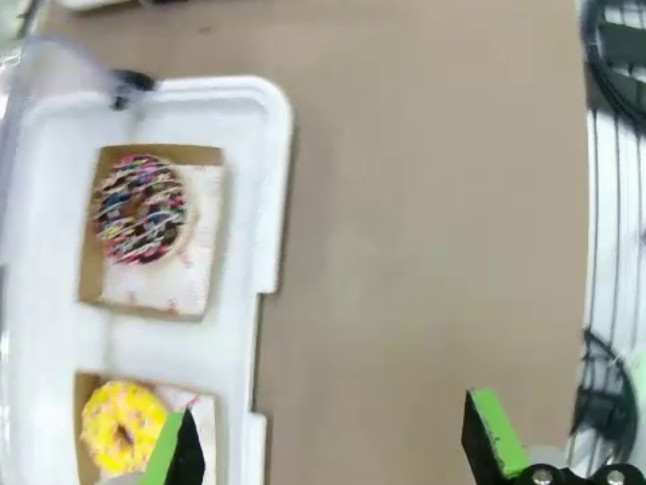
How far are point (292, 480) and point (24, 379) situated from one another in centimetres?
30.1

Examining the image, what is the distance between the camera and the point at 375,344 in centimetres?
38.1

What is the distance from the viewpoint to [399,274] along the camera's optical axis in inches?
15.08

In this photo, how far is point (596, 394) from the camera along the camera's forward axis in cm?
45.0

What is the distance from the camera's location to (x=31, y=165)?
455mm

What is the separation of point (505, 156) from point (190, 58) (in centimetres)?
30.5

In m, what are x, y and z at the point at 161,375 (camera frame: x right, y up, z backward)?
(-0.143, -0.117, -0.403)

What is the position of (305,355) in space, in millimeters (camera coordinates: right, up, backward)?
(-14, -92, -389)

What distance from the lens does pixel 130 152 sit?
1.323 ft

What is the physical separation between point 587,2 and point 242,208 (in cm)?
51.5

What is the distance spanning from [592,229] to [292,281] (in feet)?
1.16

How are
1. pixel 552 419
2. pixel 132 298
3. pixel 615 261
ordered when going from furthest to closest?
pixel 615 261
pixel 132 298
pixel 552 419

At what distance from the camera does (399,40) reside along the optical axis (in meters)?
0.41

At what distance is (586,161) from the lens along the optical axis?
1.202ft

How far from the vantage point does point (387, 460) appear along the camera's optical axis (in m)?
0.37

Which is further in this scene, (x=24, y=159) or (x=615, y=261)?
(x=615, y=261)

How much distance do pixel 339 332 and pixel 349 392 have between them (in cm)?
5.0

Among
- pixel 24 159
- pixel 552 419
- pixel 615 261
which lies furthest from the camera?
pixel 615 261

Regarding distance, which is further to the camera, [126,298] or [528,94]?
[126,298]

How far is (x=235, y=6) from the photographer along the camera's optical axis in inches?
17.18

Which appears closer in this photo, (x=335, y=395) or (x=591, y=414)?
(x=335, y=395)

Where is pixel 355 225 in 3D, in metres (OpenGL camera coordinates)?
(0.026, 0.014, -0.393)

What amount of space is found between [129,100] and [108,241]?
0.13 metres
